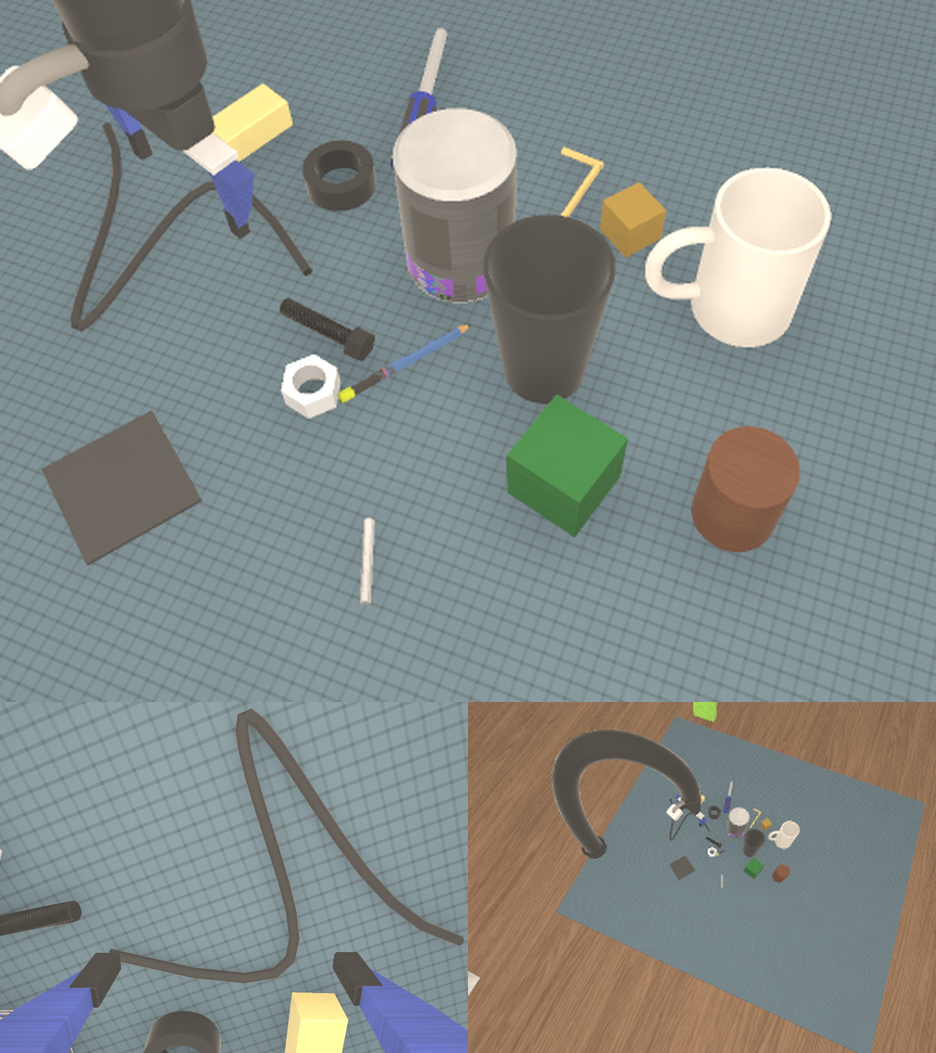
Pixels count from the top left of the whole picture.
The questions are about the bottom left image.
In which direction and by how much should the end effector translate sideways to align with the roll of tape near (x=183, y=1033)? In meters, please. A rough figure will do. left: 0.03 m
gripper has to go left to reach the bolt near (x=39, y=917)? yes
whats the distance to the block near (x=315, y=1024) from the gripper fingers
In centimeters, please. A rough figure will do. 8 cm
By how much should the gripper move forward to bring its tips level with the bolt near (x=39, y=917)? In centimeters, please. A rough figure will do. 4 cm
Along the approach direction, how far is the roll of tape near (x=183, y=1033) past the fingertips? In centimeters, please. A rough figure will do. 3 cm
